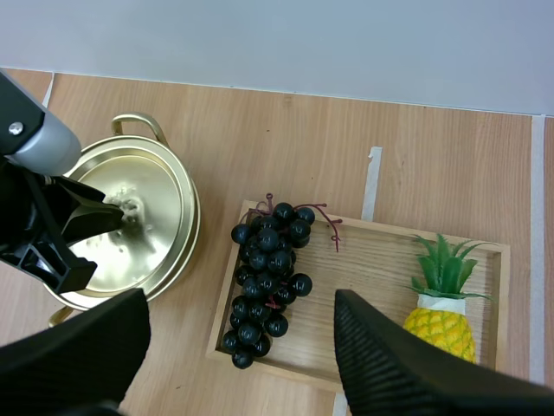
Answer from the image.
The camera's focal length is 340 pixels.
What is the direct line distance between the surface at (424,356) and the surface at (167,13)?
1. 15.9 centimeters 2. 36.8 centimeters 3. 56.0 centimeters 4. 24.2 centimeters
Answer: 2. 36.8 centimeters
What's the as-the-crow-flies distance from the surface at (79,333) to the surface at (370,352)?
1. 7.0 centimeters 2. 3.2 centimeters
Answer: 1. 7.0 centimeters
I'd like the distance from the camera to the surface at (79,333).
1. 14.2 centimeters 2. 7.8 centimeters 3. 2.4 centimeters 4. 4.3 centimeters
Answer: 2. 7.8 centimeters
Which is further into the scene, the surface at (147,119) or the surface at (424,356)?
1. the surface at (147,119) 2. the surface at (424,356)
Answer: 1. the surface at (147,119)
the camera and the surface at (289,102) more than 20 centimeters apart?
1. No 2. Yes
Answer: 2. Yes
